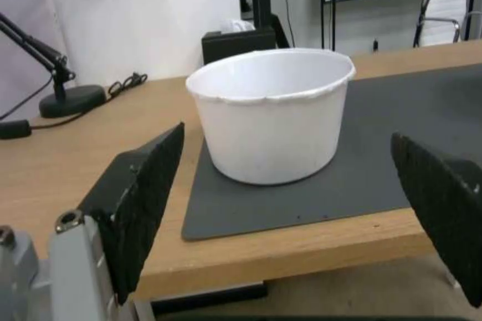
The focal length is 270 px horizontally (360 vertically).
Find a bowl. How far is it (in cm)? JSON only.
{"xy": [271, 112], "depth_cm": 28.1}
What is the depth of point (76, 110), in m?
0.629
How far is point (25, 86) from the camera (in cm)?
78.8
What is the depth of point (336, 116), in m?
0.329
